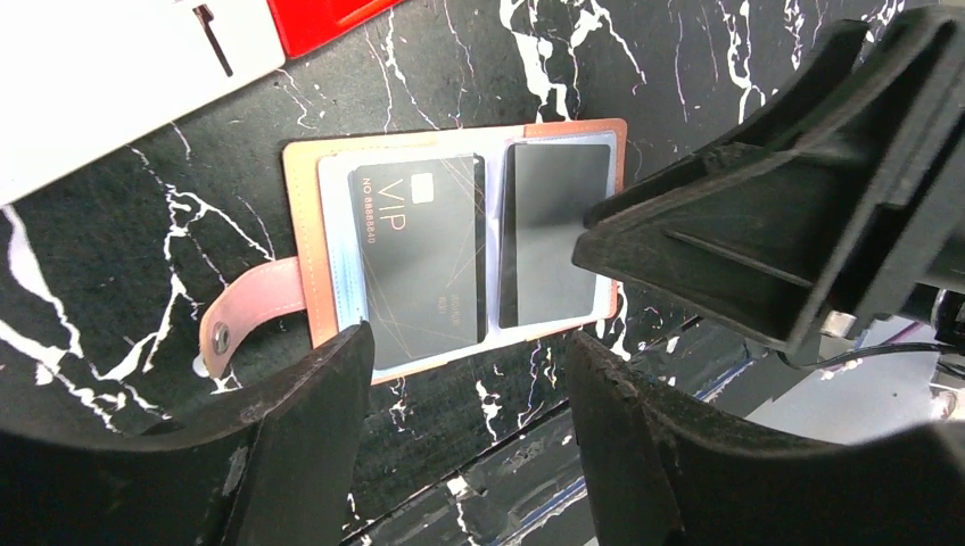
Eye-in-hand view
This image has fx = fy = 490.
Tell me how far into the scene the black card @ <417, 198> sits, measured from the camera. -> about 19.5 centimeters
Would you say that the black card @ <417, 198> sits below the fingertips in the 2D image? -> no
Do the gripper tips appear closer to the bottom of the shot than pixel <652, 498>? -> no
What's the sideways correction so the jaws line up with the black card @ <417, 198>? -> 2.0 centimeters to the left
